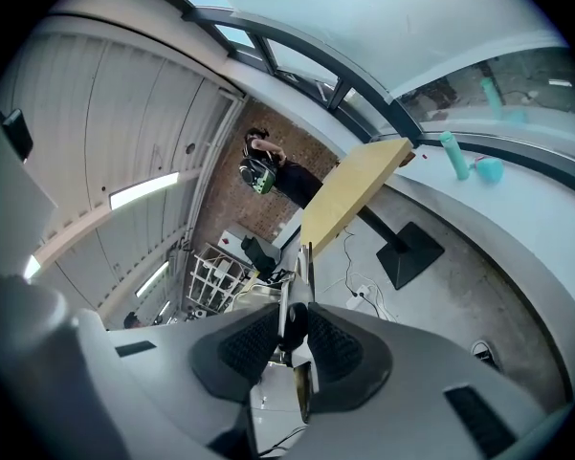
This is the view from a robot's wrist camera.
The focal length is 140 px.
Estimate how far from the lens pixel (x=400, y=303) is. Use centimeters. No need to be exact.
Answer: 69 centimeters
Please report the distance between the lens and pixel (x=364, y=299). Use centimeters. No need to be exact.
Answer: 94 centimeters
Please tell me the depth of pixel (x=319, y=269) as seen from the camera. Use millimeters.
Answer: 1799 millimeters
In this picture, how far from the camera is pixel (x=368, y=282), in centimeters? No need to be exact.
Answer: 101 centimeters
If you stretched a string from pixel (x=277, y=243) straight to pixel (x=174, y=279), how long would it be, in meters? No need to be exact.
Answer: 4.28 meters
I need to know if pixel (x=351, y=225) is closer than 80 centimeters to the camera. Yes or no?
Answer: no
